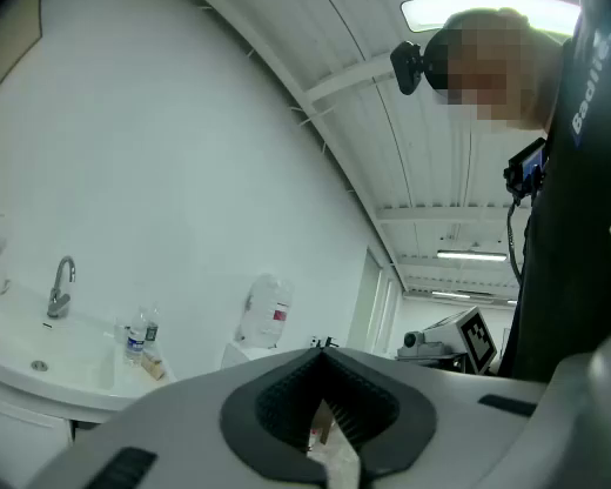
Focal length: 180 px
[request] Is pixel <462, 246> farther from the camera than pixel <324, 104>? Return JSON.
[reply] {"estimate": true}
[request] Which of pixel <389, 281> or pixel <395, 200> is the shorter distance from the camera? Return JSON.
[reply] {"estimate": "pixel <395, 200>"}
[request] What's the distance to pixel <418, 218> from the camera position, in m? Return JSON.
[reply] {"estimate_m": 2.21}
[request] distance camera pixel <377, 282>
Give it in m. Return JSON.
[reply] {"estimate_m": 3.62}
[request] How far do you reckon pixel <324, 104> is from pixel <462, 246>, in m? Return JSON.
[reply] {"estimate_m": 3.21}
